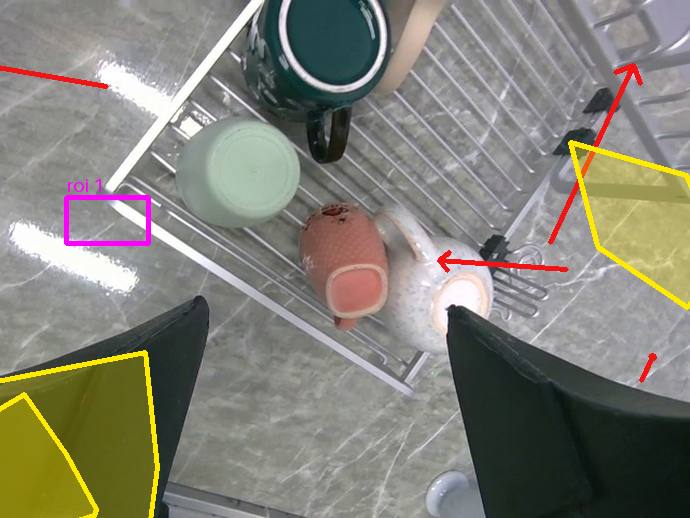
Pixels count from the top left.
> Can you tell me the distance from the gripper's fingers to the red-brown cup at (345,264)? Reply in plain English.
Around 13.4cm to the red-brown cup at (345,264).
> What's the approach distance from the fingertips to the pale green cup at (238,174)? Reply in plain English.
9.8cm or so.
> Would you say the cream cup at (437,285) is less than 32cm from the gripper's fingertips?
Yes.
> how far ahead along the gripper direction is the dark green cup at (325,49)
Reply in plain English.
Approximately 17.9cm.
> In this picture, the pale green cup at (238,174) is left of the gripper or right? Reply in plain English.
Left, judging by the image.
